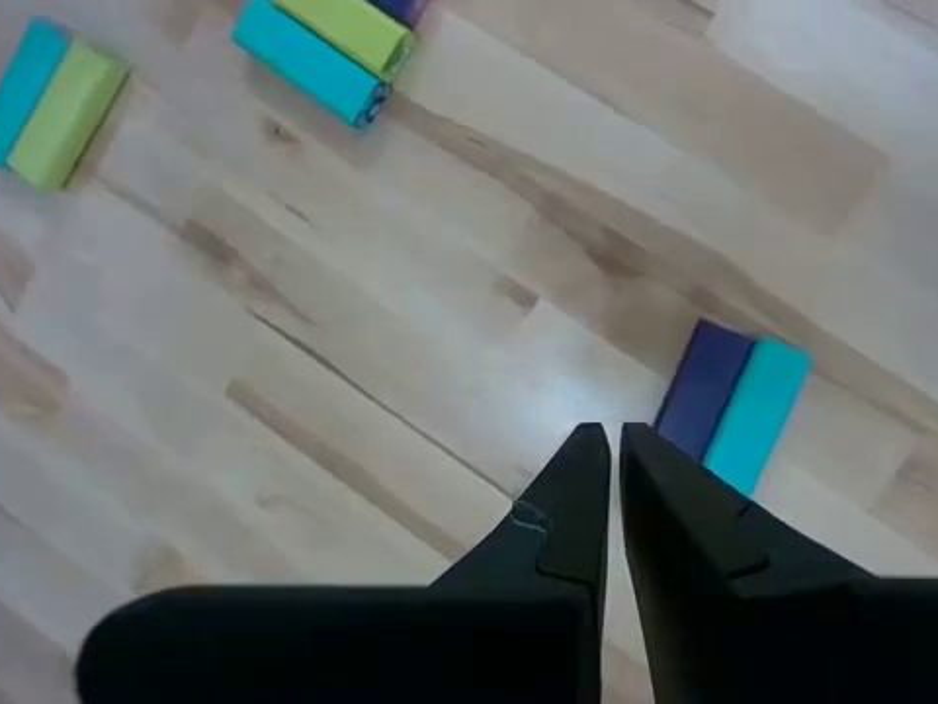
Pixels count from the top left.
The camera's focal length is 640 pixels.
I'm wondering how far the yellow-green block near x=86, y=81 is from the purple block near x=716, y=354. (in centimetres) Reply in plain English. Answer: The Euclidean distance from the purple block near x=716, y=354 to the yellow-green block near x=86, y=81 measures 33.2 cm.
Find the distance between the yellow-green block near x=86, y=81 and the camera. (in centimetres) Reply in plain English. Answer: The camera sees the yellow-green block near x=86, y=81 at a depth of 31.0 cm.
Give the true size of the yellow-green block near x=86, y=81 along its longest axis. (in centimetres) Reply in plain English. Answer: A ruler laid along the yellow-green block near x=86, y=81 would read about 7.4 cm.
